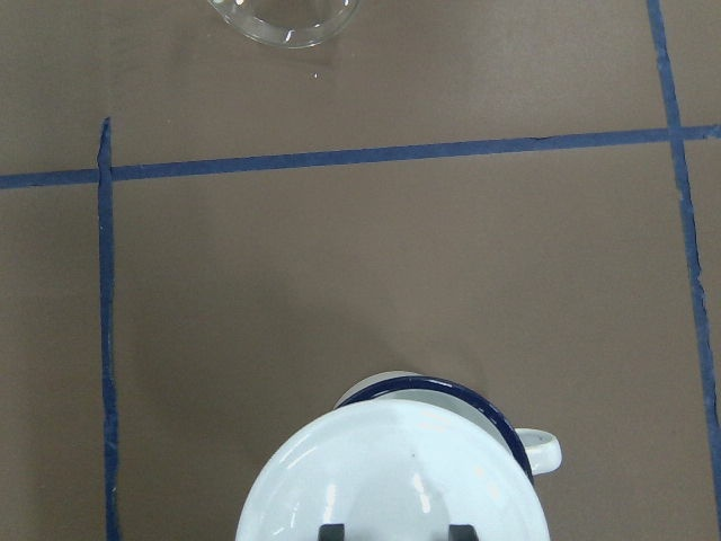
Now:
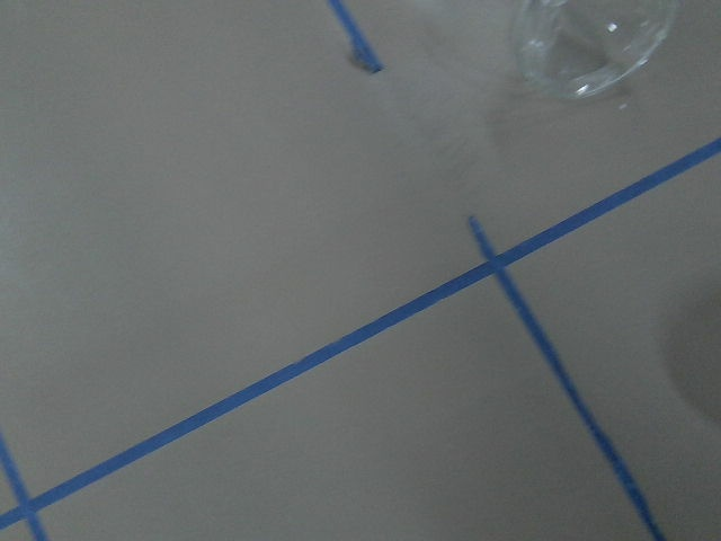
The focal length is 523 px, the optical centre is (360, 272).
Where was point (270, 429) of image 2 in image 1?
out of view
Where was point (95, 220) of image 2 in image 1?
out of view
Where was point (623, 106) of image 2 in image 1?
[314, 78]
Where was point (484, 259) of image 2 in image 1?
[95, 165]
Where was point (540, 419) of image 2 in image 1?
[62, 344]
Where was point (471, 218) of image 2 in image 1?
[107, 117]
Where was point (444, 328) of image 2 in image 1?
[20, 212]
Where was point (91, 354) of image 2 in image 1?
out of view
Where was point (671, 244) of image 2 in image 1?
[286, 233]
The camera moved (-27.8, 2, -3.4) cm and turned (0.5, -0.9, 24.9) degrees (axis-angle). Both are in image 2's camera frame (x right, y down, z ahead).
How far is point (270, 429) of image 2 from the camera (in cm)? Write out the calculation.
In image 1: out of view, so can't triangulate
Depth by eye ≈ 38.5 cm
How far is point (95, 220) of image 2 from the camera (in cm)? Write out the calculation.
In image 1: out of view, so can't triangulate
Depth by eye ≈ 41.1 cm
